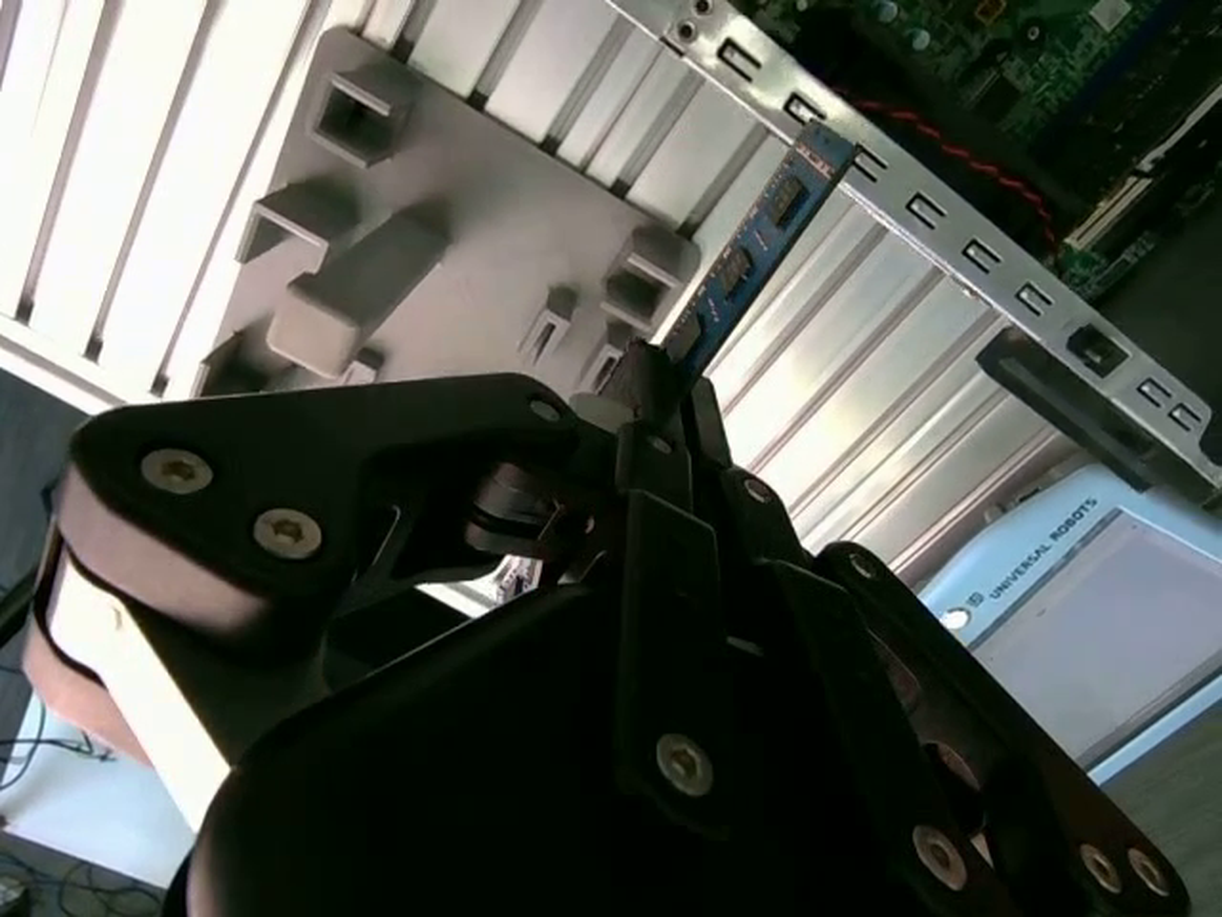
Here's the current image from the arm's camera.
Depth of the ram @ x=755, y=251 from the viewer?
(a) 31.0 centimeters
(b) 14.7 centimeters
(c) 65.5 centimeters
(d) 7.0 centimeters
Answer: b
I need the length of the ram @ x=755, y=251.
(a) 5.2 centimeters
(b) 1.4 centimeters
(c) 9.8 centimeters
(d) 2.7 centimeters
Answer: a
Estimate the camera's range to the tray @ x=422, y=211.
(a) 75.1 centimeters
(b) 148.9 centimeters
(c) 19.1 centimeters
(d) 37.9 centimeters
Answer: d
